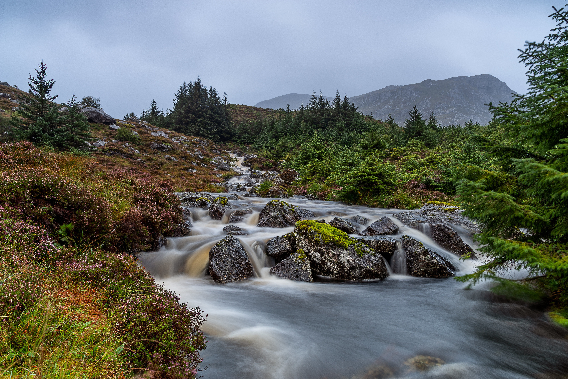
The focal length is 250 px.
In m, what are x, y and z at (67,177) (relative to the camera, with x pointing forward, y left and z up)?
(5.83, 5.04, 0.28)

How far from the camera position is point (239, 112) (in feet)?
250

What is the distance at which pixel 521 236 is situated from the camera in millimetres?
4016

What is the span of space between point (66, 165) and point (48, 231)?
4090 mm

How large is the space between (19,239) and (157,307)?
8.61 ft

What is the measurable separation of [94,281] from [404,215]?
1019cm

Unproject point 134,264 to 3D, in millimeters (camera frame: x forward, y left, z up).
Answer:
(4246, 2538, -1277)

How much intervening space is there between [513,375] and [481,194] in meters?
2.37

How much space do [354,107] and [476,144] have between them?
50.0 metres

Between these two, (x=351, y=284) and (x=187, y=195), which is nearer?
(x=351, y=284)

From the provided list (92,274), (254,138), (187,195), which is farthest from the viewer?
(254,138)

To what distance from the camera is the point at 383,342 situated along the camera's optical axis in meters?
4.04

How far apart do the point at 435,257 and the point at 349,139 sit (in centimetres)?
3106

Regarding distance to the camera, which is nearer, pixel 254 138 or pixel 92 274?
pixel 92 274

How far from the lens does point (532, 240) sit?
386 centimetres

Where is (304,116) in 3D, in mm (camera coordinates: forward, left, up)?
(51938, -4336, 15180)

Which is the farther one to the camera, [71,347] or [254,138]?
[254,138]

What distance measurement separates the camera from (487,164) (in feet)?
39.1

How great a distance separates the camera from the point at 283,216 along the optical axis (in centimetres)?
1062

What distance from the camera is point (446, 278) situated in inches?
268

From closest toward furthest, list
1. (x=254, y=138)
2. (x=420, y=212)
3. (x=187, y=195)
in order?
(x=420, y=212), (x=187, y=195), (x=254, y=138)

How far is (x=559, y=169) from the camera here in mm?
3359

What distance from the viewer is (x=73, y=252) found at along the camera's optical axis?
3.95 metres
